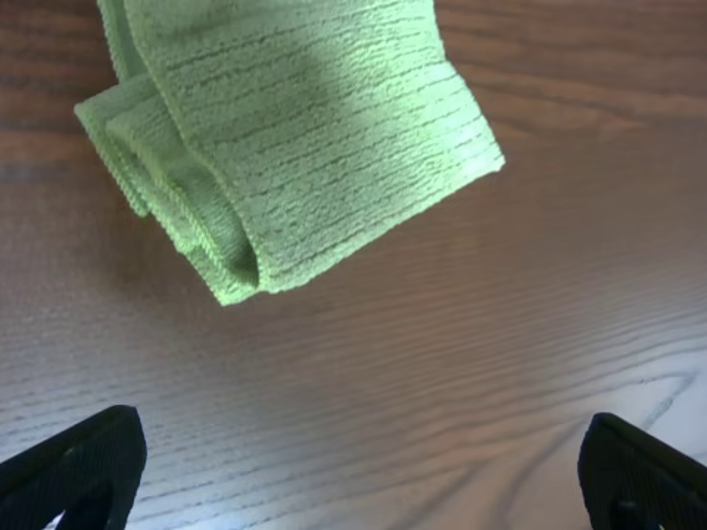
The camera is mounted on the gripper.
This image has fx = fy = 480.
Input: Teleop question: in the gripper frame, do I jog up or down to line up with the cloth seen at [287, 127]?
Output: In the gripper's frame, the vertical direction toward the cloth seen at [287, 127] is up.
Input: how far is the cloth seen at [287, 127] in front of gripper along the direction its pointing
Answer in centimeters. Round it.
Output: Approx. 12 centimeters.
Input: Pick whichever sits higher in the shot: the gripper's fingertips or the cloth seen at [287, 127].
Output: The cloth seen at [287, 127] is higher in the shot.
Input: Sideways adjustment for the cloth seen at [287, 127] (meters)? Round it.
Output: 0.03 meters left to line up with the cloth seen at [287, 127].
